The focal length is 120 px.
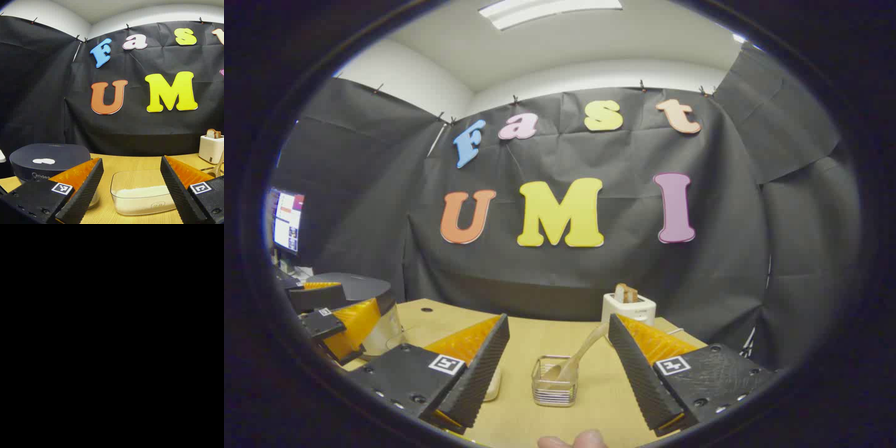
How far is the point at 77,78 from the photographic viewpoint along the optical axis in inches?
39.30

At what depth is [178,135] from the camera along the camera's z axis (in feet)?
2.005

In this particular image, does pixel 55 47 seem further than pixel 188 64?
Yes

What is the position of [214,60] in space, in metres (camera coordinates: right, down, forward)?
(0.637, -0.381, 0.477)

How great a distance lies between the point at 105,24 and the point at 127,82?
4.079 ft

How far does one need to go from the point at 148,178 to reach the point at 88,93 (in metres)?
0.794

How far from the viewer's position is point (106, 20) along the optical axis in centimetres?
125.9

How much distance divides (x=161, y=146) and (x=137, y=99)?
375 millimetres

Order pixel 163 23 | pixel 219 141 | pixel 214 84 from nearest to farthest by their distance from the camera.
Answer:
pixel 219 141 → pixel 214 84 → pixel 163 23

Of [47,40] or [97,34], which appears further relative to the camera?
[97,34]

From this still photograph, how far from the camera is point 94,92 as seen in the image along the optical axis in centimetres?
90.7

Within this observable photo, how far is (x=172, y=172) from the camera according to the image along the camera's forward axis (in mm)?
95

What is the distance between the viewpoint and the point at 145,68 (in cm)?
73.2

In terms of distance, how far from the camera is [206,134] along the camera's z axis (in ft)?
1.565

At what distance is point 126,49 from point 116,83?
341 millimetres

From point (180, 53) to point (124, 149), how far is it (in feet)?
2.743

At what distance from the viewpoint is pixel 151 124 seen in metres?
0.686

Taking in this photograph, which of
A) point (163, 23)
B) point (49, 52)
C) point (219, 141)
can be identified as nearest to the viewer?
point (219, 141)

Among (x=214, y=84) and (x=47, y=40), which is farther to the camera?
(x=47, y=40)

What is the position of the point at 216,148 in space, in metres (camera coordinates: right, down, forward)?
(0.463, 0.201, 0.361)

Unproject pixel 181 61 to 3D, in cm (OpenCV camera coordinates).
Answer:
(43.8, -37.4, 60.3)

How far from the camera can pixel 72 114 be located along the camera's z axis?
95.6cm

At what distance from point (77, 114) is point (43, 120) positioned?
299 mm
